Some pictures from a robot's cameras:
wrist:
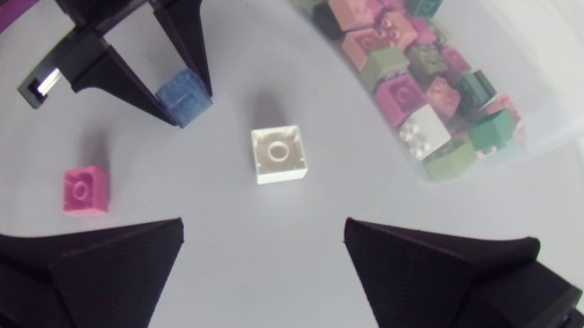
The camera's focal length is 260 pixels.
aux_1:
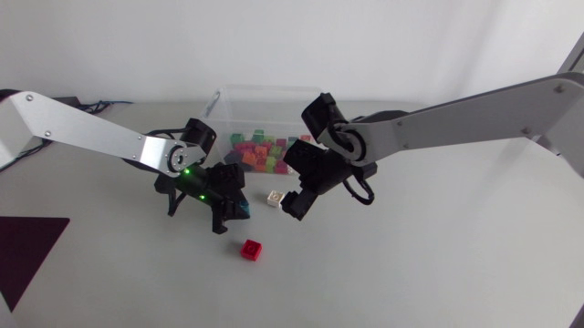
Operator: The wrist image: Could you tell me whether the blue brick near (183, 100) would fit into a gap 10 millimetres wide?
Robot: No.
